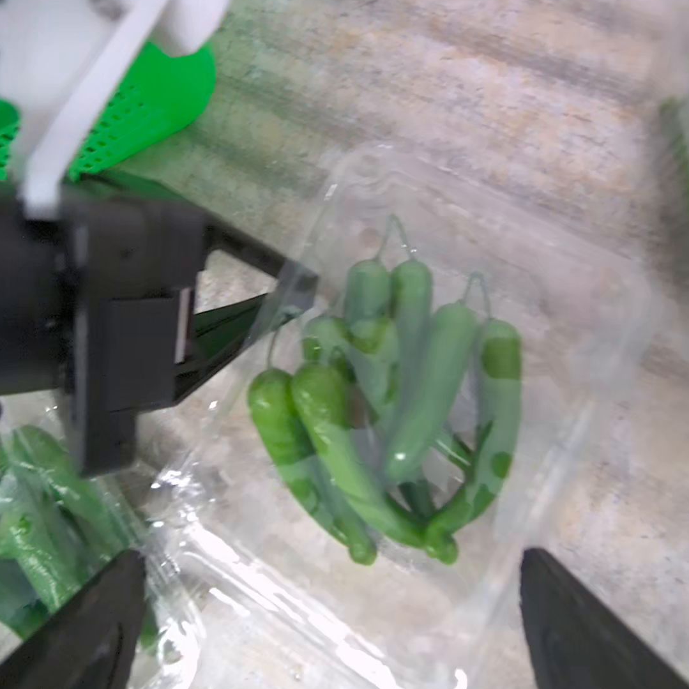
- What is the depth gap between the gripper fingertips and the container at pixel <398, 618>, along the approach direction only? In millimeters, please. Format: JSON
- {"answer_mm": 71}
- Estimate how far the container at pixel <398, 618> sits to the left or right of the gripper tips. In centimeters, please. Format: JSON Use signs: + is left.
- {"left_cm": -3.3}
